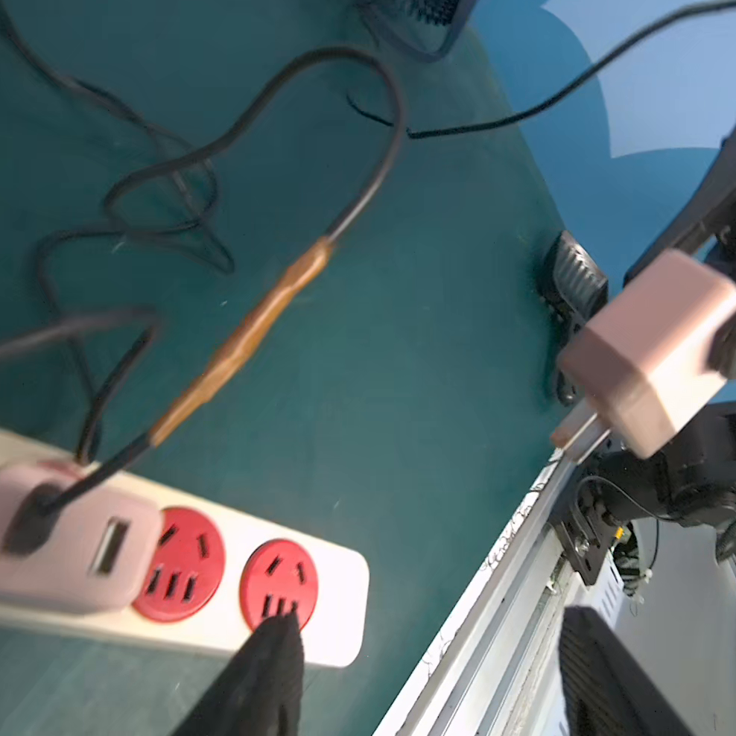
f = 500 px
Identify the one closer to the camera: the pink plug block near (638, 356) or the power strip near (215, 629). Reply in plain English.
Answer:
Of the power strip near (215, 629) and the pink plug block near (638, 356), the one nearer the lens is the pink plug block.
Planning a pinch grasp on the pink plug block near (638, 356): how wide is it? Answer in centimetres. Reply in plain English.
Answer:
Measured across, the pink plug block near (638, 356) comes to 4.4 cm.
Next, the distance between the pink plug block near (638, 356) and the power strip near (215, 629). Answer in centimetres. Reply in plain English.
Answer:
The pink plug block near (638, 356) and the power strip near (215, 629) are 16.7 cm apart.
